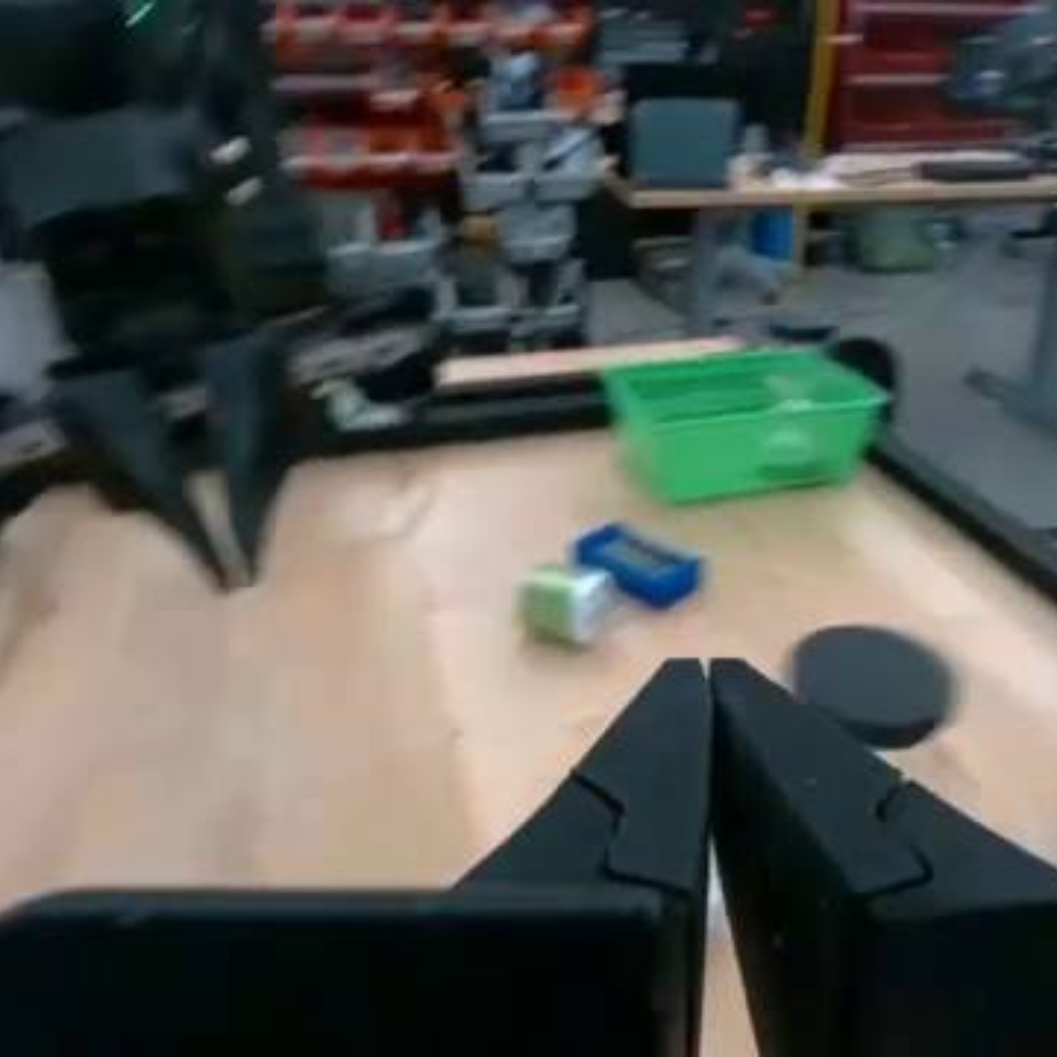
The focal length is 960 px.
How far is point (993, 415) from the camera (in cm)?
287.1
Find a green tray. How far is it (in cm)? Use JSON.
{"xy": [744, 424], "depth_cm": 55.7}
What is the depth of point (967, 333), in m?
3.577
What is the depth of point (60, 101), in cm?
30.1
